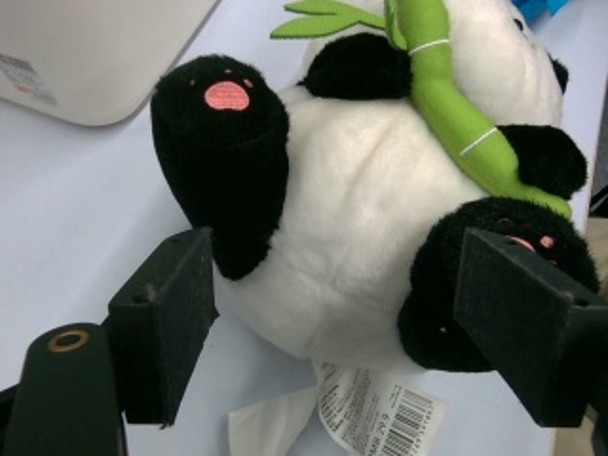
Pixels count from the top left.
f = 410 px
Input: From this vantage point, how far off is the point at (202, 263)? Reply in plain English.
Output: The point at (202, 263) appears at a camera distance of 93 millimeters.
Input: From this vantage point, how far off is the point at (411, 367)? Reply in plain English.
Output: The point at (411, 367) appears at a camera distance of 164 millimeters.
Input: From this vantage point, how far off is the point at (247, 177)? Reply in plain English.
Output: The point at (247, 177) appears at a camera distance of 134 millimeters.
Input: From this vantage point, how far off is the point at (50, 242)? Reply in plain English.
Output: The point at (50, 242) appears at a camera distance of 234 millimeters.
